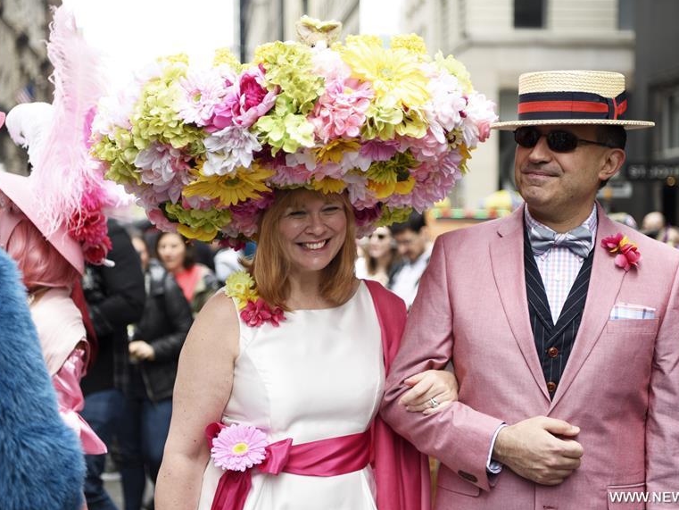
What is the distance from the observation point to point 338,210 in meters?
3.35

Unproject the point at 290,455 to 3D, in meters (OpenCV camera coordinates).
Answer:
(-0.17, 0.69, 3.32)

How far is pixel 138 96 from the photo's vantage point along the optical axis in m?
2.93

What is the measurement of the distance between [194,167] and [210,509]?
3.97 feet

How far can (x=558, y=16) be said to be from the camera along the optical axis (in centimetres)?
2572

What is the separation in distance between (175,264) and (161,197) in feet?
13.6

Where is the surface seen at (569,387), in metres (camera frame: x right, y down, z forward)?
(0.73, 0.42, 3.06)

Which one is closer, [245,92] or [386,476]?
[245,92]

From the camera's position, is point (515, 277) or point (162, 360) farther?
point (162, 360)

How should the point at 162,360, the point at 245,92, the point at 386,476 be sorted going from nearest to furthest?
the point at 245,92
the point at 386,476
the point at 162,360

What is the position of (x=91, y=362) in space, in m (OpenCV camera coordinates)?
(-1.15, 0.50, 4.47)

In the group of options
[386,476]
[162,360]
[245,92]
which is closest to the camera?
[245,92]

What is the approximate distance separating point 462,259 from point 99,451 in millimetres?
1742

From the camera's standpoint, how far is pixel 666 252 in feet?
10.6

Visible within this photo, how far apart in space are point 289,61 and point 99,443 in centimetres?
200

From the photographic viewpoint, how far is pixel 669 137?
2104cm

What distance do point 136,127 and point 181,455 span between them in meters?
1.15

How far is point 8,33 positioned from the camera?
34.6 m

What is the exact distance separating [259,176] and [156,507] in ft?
3.94

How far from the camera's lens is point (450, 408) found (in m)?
3.14

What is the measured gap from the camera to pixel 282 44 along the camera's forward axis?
281 cm

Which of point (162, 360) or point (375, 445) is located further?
point (162, 360)

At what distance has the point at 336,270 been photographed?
349cm
